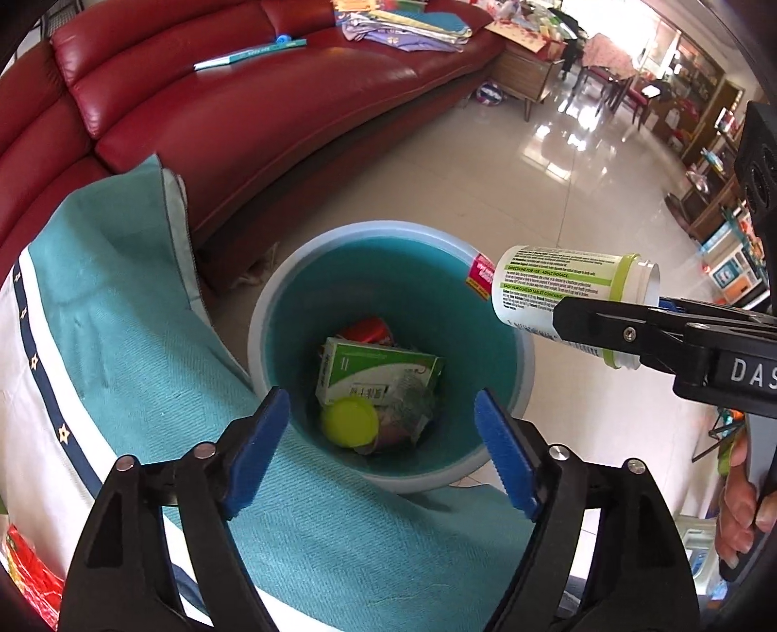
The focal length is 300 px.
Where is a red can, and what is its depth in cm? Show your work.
Location: (368, 331)
Edges: (344, 327), (391, 332)
Size in pixels = sqrt((391 - 344)^2 + (332 - 327)^2) = 47 px
True size ≈ 6.0 cm
Distance from the camera = focal length * true size / size in pixels = 300 * 6.0 / 47 = 38.3 cm
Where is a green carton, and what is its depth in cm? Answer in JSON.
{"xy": [374, 369], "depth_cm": 33.7}
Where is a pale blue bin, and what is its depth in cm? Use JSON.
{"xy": [272, 311], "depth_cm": 23.5}
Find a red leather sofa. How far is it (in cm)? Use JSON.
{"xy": [242, 97], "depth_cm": 41.2}
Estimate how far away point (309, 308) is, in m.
0.299
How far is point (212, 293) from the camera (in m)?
0.543
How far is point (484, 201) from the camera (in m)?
0.929
